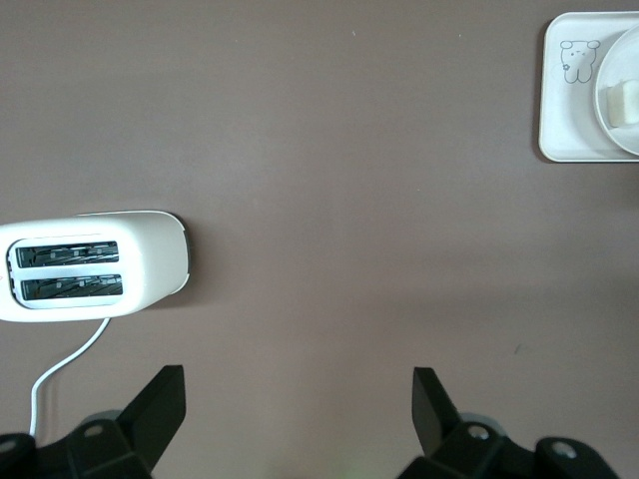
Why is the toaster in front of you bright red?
It isn't red; it's white.
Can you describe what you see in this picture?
A white two-slot toaster with a white cord sits on a plain greyish-brown surface, with a white tray bearing a cartoon animal drawing and a round dish with a white block at the upper right, and black gripper parts along the bottom edge.
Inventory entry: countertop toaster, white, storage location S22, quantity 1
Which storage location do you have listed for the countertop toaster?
The toaster's storage location is listed as S22.
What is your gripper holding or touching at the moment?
My gripper isn't holding or touching anything.
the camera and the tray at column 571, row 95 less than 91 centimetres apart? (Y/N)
Y
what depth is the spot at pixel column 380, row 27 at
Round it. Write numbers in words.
Fifty-nine centimetres
